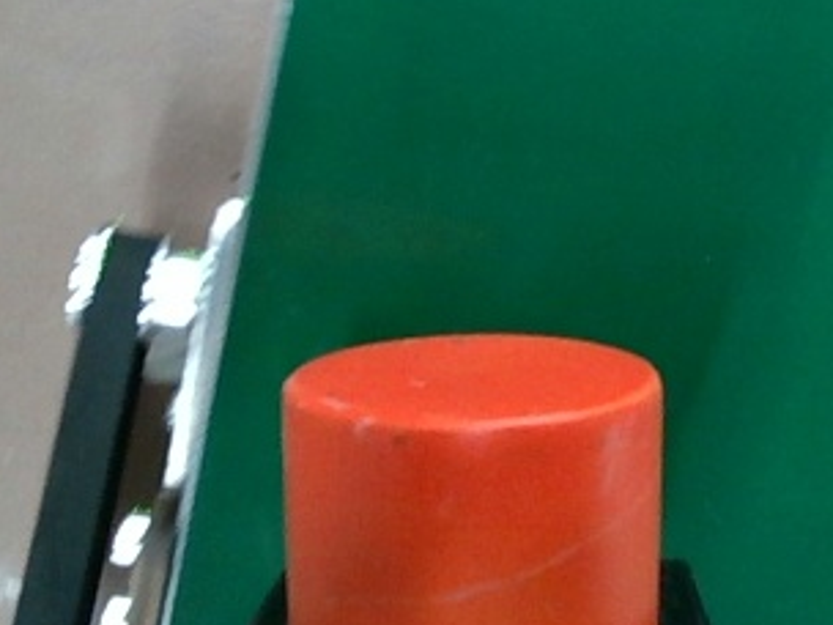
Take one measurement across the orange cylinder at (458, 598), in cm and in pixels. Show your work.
Real span ≈ 4.2 cm
Endpoints: (289, 598), (656, 598)
Span in the image = 656 - 289 = 367 px
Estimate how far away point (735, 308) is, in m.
0.188
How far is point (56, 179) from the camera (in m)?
0.229
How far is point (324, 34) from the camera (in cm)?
16.9
